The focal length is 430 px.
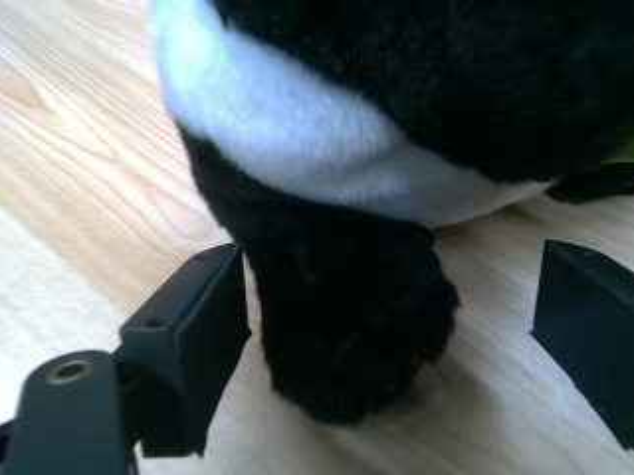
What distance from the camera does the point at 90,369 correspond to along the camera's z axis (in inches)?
2.53

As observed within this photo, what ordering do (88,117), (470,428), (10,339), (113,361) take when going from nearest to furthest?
(113,361) → (470,428) → (10,339) → (88,117)

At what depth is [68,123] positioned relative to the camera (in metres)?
0.19

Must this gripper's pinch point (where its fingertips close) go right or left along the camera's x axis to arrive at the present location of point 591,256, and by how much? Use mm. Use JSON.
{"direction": "right", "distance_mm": 38}

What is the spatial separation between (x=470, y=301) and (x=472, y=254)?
1.7 centimetres

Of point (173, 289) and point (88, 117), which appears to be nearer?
point (173, 289)

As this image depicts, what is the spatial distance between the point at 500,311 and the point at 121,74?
18.9 cm

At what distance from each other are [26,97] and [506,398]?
221mm

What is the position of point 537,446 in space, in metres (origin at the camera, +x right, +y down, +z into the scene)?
(0.057, 0.054, 0.107)

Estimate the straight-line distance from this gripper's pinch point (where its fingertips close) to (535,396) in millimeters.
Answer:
56

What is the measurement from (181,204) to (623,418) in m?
0.14

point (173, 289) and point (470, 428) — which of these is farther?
point (470, 428)

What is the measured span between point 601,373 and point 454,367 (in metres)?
0.05

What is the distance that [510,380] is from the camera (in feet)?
0.38

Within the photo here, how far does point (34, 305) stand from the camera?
14.0 cm

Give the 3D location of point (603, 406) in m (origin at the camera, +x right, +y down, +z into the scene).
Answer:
(0.051, 0.030, 0.072)

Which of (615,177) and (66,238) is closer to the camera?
(615,177)

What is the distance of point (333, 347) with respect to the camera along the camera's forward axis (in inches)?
3.93

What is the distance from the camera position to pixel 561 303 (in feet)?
0.28

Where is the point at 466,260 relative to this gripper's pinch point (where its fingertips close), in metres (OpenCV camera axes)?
(0.031, 0.001, 0.027)

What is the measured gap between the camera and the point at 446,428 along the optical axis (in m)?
0.11

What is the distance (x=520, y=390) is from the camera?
0.12 m

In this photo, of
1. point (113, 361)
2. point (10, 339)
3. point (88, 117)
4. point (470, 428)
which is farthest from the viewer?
point (88, 117)

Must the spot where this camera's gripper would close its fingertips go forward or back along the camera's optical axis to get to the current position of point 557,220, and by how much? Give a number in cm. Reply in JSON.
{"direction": "forward", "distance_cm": 3.3}

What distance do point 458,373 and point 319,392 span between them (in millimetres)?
42

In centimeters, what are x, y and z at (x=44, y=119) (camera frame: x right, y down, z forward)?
(-11.2, -4.9, 18.8)

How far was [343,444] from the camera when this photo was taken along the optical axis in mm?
111
